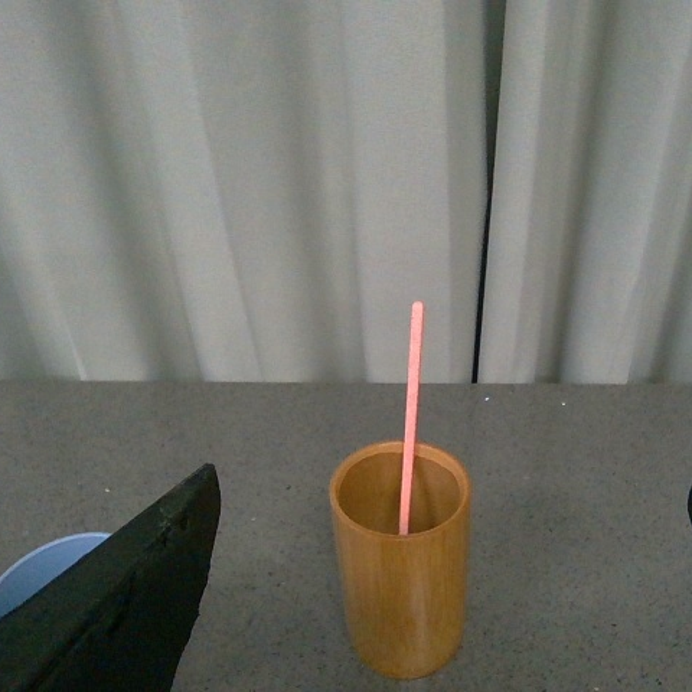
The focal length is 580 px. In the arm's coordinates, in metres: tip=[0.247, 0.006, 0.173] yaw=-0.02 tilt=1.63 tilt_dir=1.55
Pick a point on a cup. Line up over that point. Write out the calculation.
Cup: at (402, 583)
Spot straight below the gripper: below the image
Gap right in the image ~ -0.010 m
Gap up in the image ~ 0.139 m
Image right, in the arm's axes = (cos(yaw), sin(yaw)) = (cos(-0.02), sin(-0.02)) = (1.000, -0.020)
Image up, in the arm's axes = (-sin(yaw), cos(yaw)) = (0.020, 1.000)
Move = gap right * image right + gap up * image up = -0.010 * (1.000, -0.020) + 0.139 * (0.020, 1.000) = (-0.007, 0.139) m
Goal = tip + move = (0.247, 0.006) + (-0.007, 0.139) = (0.240, 0.145) m
Length of the move = sqrt((-0.007)**2 + 0.139**2) = 0.139 m
Lined up to begin with (within 0.02 m)? 0.139 >= 0.02, so no
